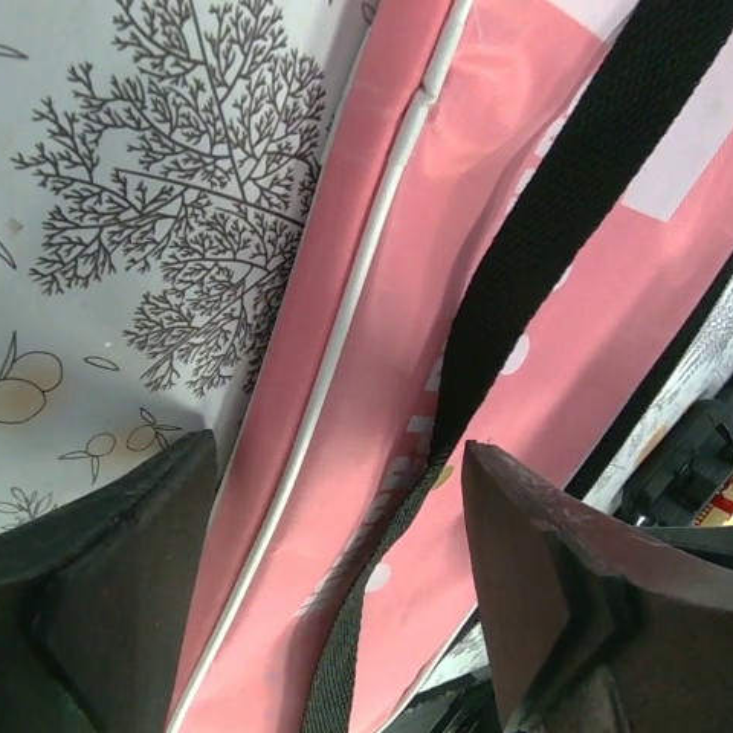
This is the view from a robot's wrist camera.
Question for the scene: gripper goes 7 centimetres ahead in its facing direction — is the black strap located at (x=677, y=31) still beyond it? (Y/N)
N.
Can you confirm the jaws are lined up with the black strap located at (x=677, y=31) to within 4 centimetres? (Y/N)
N.
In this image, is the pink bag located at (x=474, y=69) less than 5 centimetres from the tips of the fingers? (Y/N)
N.
